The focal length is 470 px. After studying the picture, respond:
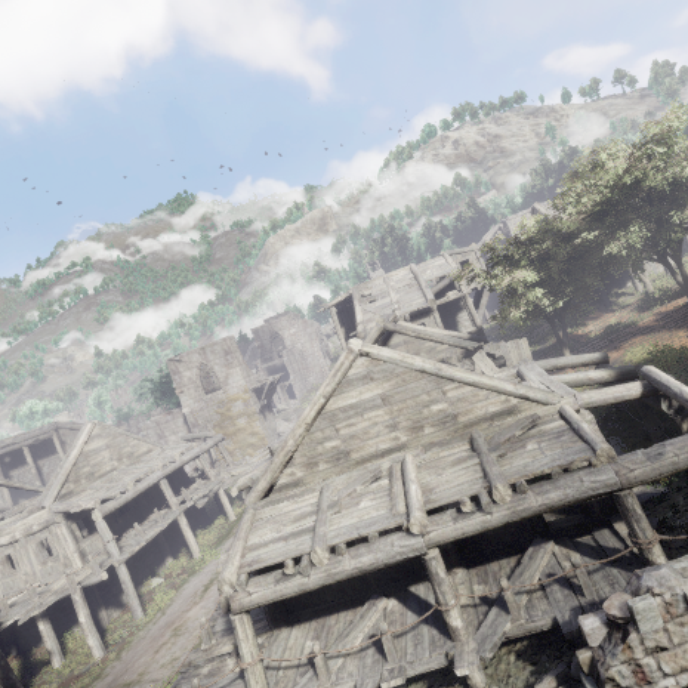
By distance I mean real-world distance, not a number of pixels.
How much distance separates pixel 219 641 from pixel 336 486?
17.9 feet

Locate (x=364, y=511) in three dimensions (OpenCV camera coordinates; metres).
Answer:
(0.50, 3.80, 11.18)

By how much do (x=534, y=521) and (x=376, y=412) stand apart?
4.76 m

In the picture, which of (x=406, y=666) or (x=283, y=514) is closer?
(x=406, y=666)

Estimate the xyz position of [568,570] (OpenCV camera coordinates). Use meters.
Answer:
(4.64, 4.62, 9.92)

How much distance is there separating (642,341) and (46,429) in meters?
46.9

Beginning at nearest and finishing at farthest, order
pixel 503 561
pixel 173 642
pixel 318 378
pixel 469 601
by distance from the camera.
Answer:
pixel 469 601 < pixel 503 561 < pixel 173 642 < pixel 318 378

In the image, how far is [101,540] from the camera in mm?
24722

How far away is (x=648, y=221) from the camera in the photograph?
18788mm

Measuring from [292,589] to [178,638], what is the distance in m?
10.9

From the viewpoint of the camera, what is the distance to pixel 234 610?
10.9 metres

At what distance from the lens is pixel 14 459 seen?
4475cm

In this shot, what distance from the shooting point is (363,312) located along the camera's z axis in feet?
102

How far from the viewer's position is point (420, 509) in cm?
1019

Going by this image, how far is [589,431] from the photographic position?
10389mm

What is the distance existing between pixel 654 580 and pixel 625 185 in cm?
1574

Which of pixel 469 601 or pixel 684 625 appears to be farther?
pixel 469 601

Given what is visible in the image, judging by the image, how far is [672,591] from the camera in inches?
293

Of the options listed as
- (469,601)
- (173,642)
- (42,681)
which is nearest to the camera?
(469,601)

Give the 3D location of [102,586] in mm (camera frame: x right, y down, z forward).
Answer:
(-11288, 11330, 23797)

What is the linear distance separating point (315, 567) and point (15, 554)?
2063 cm

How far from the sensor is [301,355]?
66708 millimetres

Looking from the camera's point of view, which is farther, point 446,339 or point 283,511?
point 446,339
